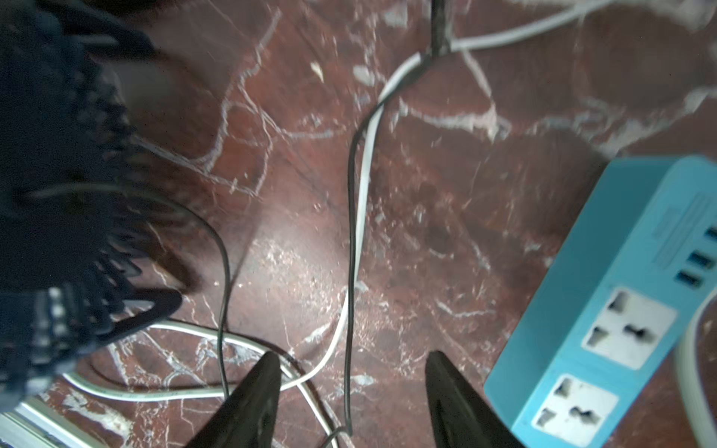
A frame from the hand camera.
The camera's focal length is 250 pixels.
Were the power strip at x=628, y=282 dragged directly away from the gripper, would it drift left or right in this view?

right

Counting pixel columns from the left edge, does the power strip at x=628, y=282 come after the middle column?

yes

